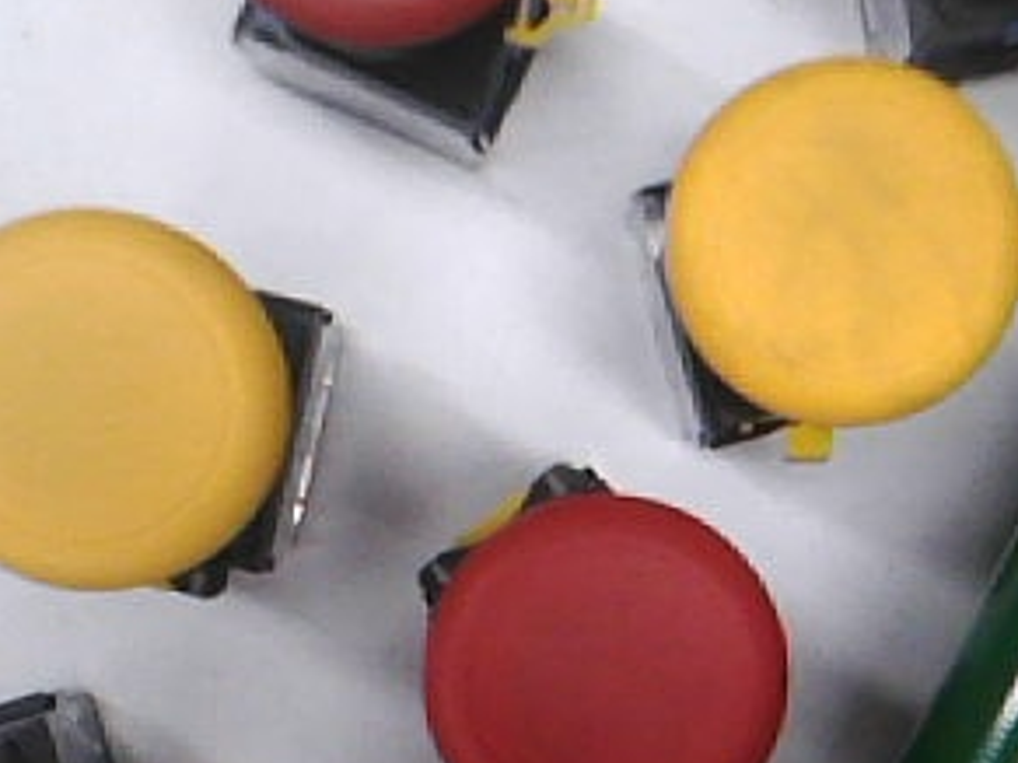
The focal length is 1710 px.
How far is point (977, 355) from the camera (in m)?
0.182
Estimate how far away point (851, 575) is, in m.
0.255
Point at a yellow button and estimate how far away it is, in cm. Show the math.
Pixel: (92, 379)
Opposite edges: (94, 211), (94, 586)
Apparent size = 586 - 211 = 375 px
Actual size ≈ 3.7 cm
Distance = focal length × actual size / apparent size = 1710 × 3.7 / 375 = 16.9 cm
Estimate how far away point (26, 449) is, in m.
0.171
